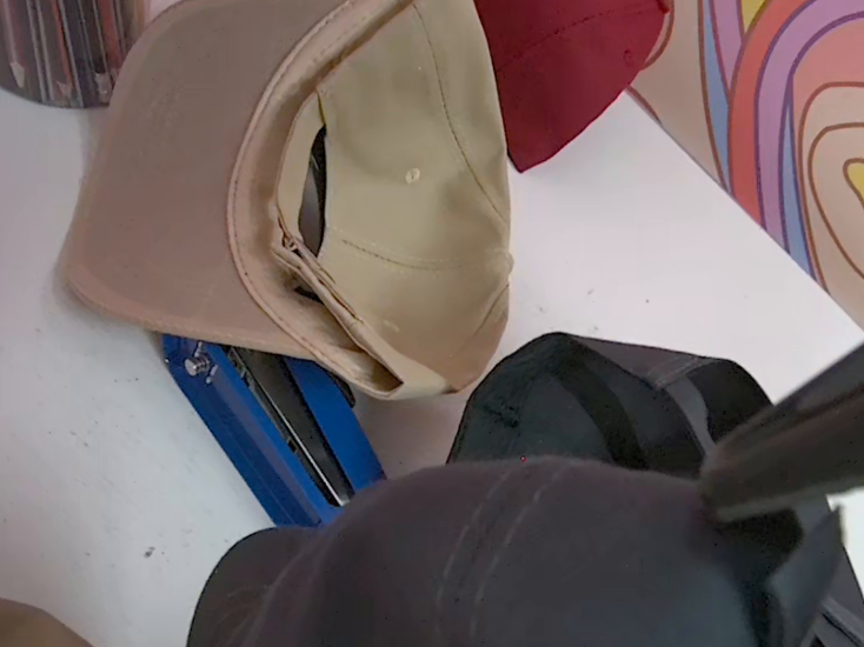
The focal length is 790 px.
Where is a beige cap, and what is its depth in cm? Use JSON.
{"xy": [279, 64], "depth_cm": 37.4}
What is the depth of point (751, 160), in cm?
68.5
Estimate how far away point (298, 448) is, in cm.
35.0
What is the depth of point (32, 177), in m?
0.374
